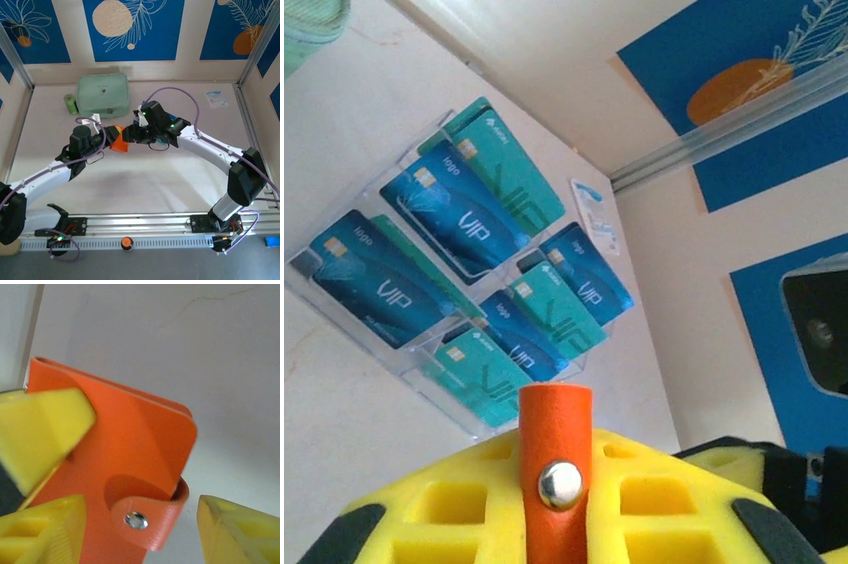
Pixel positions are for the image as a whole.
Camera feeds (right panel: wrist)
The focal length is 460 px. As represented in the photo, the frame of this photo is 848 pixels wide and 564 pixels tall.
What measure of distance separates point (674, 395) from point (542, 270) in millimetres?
520

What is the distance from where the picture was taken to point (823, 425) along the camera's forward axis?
0.653m

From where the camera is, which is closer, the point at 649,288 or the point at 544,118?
the point at 544,118

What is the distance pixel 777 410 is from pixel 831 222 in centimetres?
29.1

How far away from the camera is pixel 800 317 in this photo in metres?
0.155

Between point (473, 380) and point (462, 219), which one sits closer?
point (462, 219)

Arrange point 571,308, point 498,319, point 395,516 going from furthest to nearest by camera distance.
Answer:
point 571,308, point 498,319, point 395,516

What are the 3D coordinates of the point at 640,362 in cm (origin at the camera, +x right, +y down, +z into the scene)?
(10.3, 11.2, 64.7)

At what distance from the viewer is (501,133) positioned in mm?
283

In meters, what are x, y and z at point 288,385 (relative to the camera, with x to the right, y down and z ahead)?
(-0.145, 0.054, 0.234)

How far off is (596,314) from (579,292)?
0.083 feet

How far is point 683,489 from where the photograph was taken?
68 mm

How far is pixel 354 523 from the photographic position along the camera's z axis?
0.189 feet

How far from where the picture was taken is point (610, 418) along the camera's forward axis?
51.9 centimetres

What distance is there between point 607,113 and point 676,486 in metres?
0.701

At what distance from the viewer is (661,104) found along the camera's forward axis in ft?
2.351

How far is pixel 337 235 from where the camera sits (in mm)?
249
